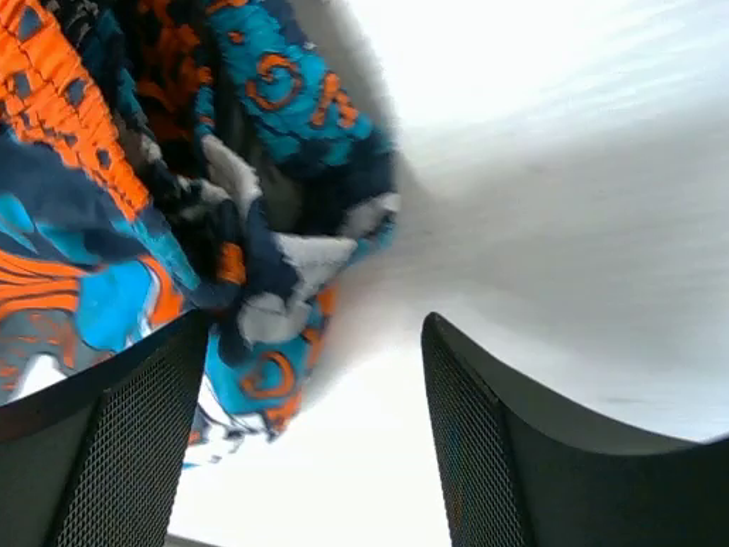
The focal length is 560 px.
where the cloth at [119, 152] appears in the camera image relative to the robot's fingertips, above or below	Above
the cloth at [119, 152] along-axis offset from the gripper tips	9 mm
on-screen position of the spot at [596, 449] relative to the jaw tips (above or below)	Below
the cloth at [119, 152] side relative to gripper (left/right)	Left
